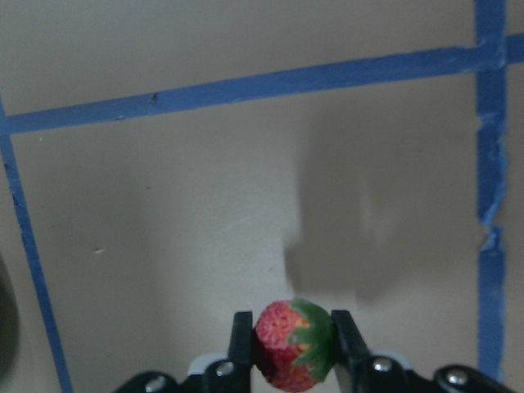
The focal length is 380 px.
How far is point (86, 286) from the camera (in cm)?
21.6
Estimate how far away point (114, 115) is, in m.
0.185
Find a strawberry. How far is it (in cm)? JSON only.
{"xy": [293, 329], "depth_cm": 13.4}
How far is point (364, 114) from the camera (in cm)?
15.0
